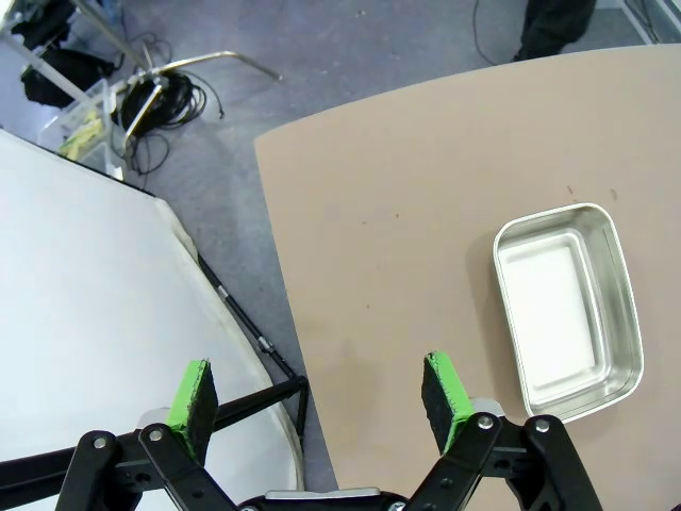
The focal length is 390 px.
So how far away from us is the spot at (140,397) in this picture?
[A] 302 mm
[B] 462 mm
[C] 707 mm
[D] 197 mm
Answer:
C
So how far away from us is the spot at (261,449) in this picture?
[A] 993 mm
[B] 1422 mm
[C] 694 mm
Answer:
A
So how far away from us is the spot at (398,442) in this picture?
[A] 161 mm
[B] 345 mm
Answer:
B
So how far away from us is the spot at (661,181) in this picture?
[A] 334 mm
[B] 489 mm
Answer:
A
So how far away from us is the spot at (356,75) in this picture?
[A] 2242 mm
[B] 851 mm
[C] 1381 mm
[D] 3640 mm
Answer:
C
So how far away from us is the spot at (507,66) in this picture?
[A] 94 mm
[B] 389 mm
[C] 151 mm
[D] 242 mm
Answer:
B
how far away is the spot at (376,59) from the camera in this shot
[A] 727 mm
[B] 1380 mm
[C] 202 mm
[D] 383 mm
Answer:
B
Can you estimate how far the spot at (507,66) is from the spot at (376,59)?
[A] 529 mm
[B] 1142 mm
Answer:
B
